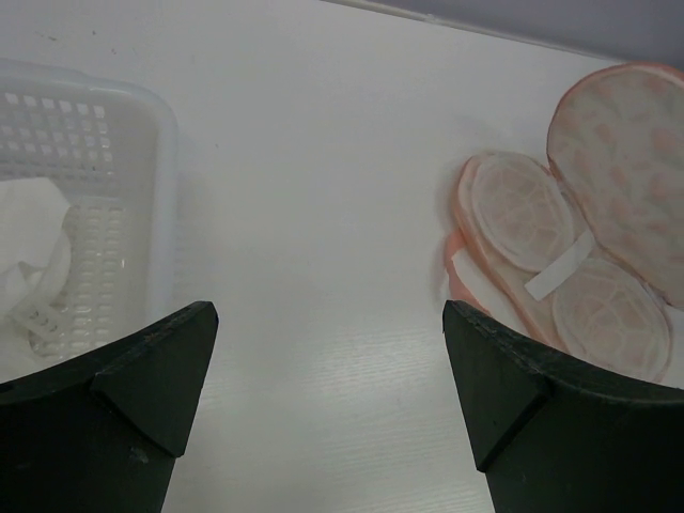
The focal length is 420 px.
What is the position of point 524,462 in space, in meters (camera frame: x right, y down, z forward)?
(0.037, 0.041, 0.084)

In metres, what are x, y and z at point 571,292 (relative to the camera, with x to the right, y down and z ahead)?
(0.253, 0.033, 0.464)

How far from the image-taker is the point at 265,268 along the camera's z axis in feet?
1.252

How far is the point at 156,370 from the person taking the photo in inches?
4.04

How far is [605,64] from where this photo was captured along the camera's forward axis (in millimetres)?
719

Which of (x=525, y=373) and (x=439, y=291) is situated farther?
(x=439, y=291)

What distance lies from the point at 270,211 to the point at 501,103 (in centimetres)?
38.4

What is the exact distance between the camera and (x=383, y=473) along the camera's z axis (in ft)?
1.138

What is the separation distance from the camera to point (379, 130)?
491 mm

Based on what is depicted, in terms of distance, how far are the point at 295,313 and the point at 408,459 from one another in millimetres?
159

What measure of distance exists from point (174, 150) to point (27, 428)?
0.262 meters

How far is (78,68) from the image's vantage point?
39.9cm

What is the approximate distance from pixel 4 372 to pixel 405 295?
0.318 m

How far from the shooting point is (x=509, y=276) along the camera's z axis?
43.5cm

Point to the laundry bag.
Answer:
(625, 150)

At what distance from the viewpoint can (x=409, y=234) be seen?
0.447 metres

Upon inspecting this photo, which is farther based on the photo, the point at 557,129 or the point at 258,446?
the point at 557,129

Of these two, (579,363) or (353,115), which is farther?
(353,115)
